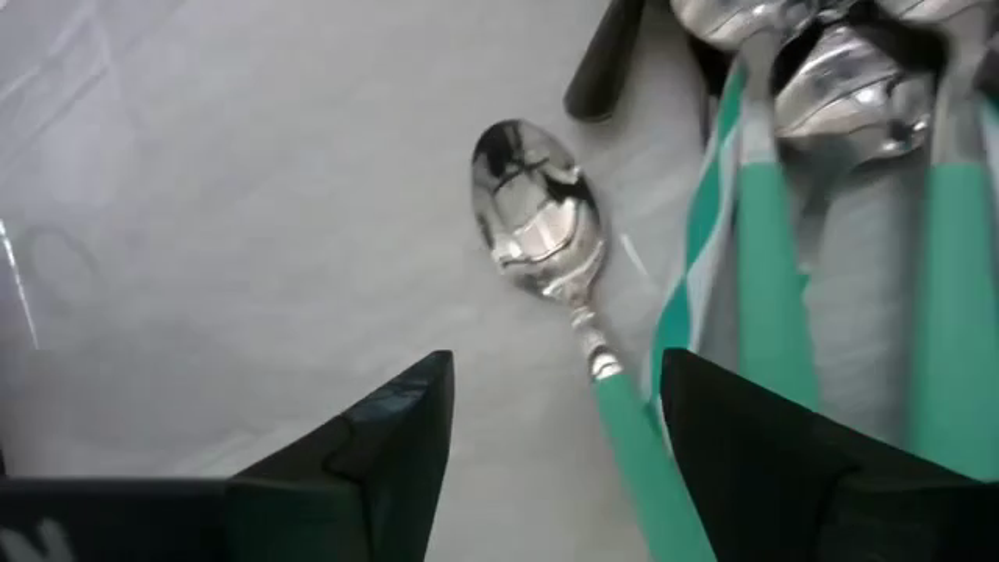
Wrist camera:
> Looking at the wrist camera feed, what's the up/down separation between the teal handle at pixel (775,336) and the gripper's pointing line?
Up: 0.2 cm.
> How distant is the thick teal-green handle at pixel (671,514) from the gripper fingertips?
Roughly 5.5 cm.
> how far forward must the claw go to be level with the teal handle at pixel (775,336)
Roughly 1.4 cm.
> How far is the teal handle at pixel (775,336) laterally from where the fingertips are?
Right: 5.6 cm.
